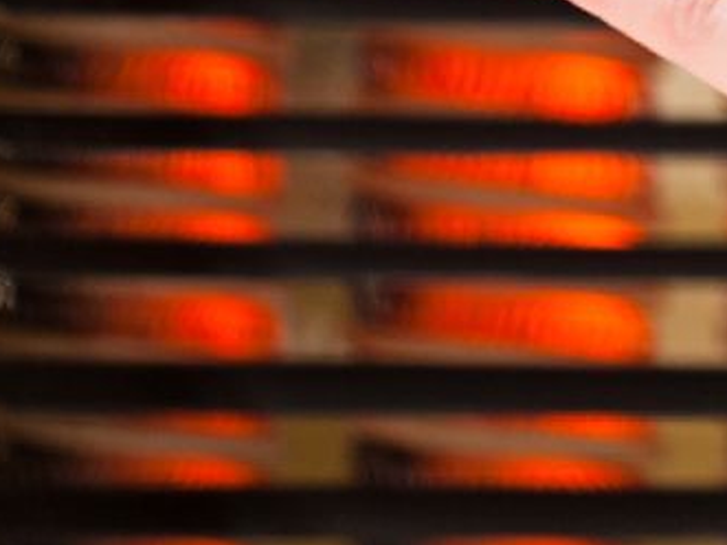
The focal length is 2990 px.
Query: How much distance separates the camera from the horizontal metal slat at (x=583, y=390)? Answer in cm. Tell me briefly.
Result: Roughly 64.4 cm.
Query: How much distance separates the camera from point (x=113, y=185)? Answer in cm. Tell me briefly.
Result: Roughly 64.7 cm.
Query: How much distance separates the camera from the orange glowing coil at (x=521, y=321)? Answer in cm. Tell me briefly.
Result: Roughly 65.2 cm.
Query: How much distance separates the camera from the glowing heating element at (x=135, y=73)? Answer in cm. Tell me briefly.
Result: Roughly 64.9 cm.
